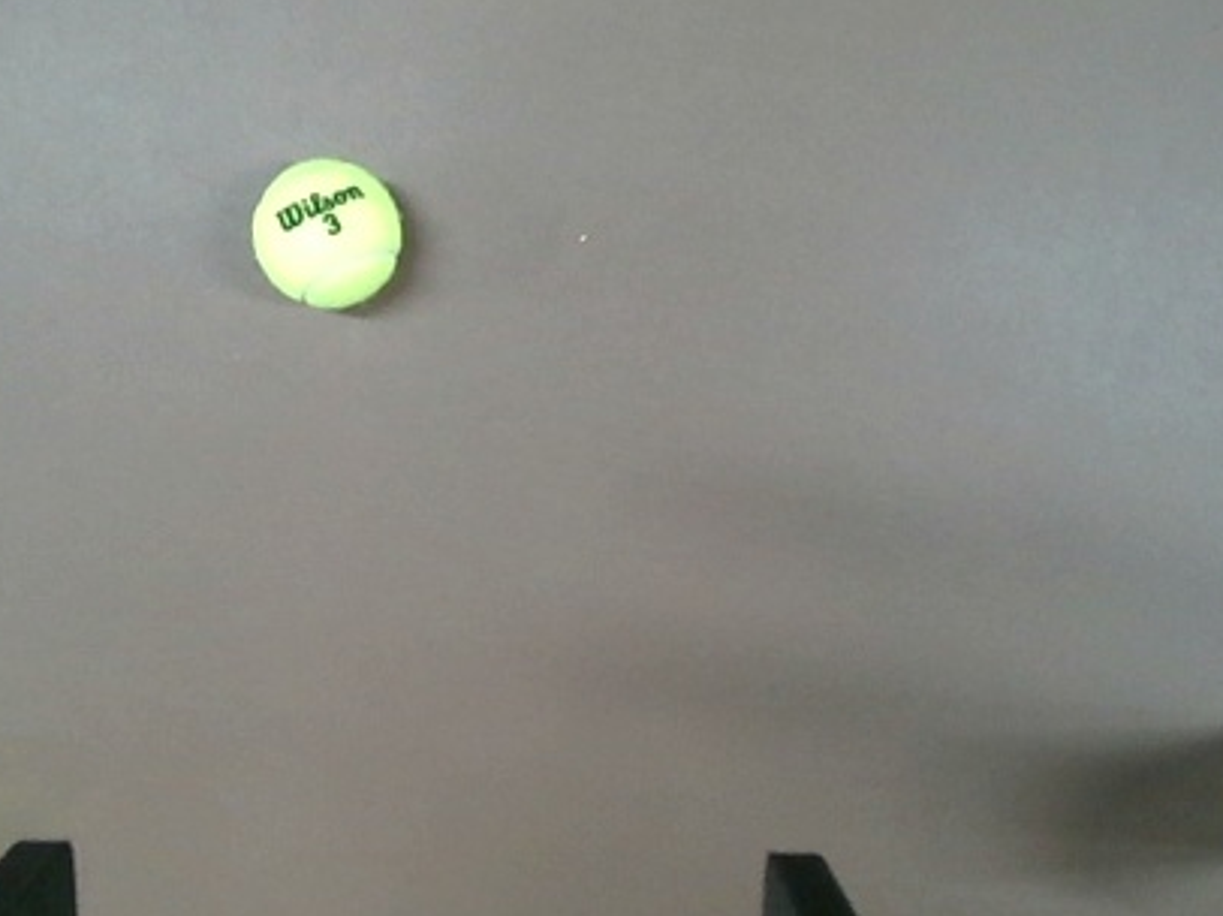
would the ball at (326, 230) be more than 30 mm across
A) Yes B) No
A)
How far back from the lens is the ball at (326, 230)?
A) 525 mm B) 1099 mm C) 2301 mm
A)
